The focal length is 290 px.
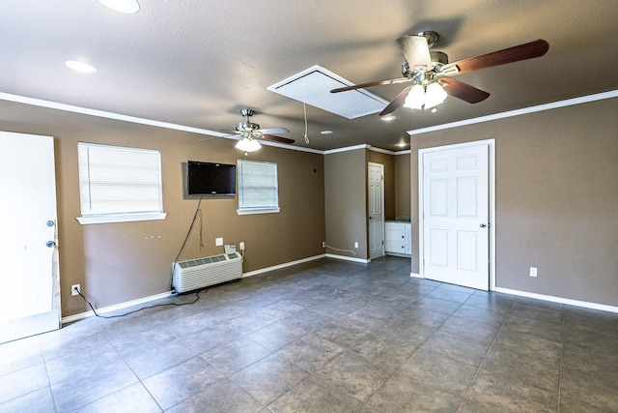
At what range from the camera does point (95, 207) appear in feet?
11.6

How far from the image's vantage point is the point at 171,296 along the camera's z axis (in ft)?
13.6

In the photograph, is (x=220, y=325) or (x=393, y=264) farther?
(x=393, y=264)

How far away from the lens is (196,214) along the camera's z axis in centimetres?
447

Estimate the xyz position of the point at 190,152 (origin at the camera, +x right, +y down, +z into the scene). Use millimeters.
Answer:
(-1816, -830, 4391)

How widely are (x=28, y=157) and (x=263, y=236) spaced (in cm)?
336

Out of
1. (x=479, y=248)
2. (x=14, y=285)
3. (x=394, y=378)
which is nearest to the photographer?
(x=394, y=378)

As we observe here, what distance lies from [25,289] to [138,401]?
2080 mm

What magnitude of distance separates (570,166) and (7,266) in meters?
6.32

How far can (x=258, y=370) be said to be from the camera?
231 centimetres

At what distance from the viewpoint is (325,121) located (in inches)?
160

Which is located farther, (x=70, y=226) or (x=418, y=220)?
(x=418, y=220)

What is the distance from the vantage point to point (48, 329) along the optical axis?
3.10 meters

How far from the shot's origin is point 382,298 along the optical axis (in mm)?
3885

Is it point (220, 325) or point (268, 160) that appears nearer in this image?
point (220, 325)

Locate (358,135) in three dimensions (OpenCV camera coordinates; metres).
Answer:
(0.88, -1.25, 5.07)

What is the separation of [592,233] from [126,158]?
5845 millimetres

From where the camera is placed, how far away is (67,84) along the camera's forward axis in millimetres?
2707

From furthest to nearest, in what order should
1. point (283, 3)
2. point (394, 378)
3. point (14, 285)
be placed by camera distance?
1. point (14, 285)
2. point (394, 378)
3. point (283, 3)

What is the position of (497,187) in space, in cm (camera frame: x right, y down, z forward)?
(265, -27, 401)

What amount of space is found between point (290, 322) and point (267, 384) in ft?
3.48

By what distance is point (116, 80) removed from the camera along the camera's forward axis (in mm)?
2627

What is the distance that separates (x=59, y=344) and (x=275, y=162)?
4.00 metres
